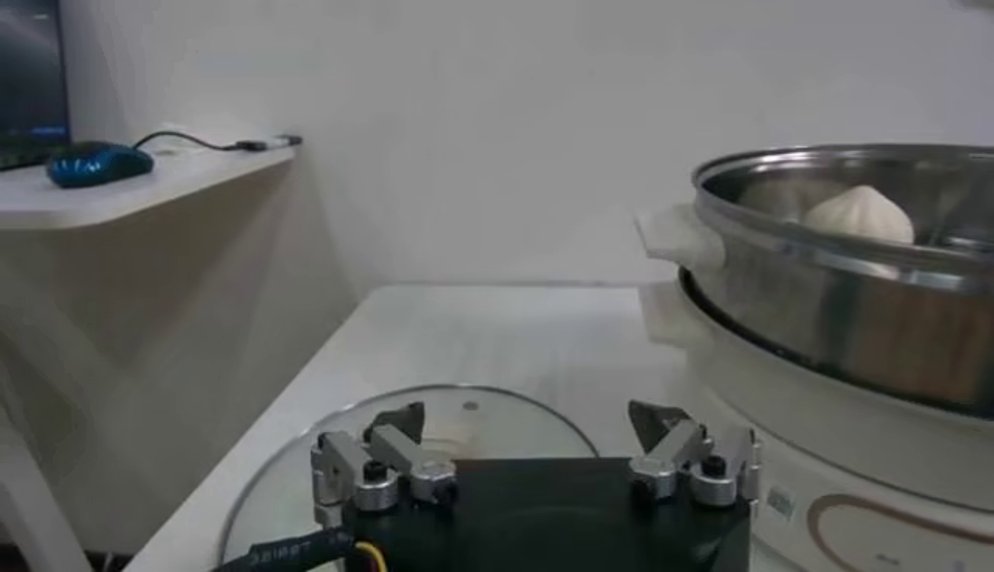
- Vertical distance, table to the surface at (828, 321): 0.181 m
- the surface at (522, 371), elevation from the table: 0.000 m
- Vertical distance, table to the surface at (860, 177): 0.197 m
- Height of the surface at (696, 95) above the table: 0.245 m
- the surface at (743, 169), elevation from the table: 0.209 m
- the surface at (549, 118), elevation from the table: 0.223 m
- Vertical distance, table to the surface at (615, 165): 0.163 m
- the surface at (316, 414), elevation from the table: 0.000 m
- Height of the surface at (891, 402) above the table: 0.151 m
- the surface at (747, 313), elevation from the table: 0.165 m
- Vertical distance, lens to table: 0.306 m
